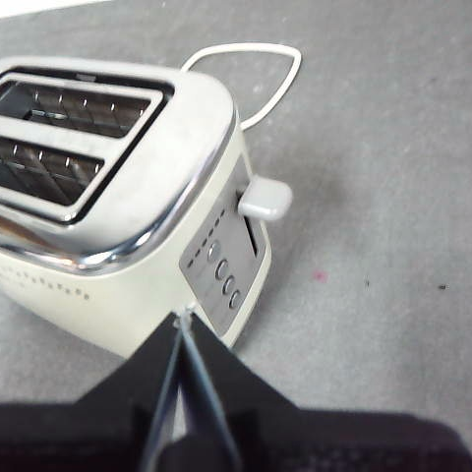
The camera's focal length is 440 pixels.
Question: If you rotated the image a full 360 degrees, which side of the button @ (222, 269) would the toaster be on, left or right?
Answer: left

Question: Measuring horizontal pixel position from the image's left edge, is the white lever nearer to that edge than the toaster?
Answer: no

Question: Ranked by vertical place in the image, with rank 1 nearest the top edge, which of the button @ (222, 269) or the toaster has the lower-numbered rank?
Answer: the toaster

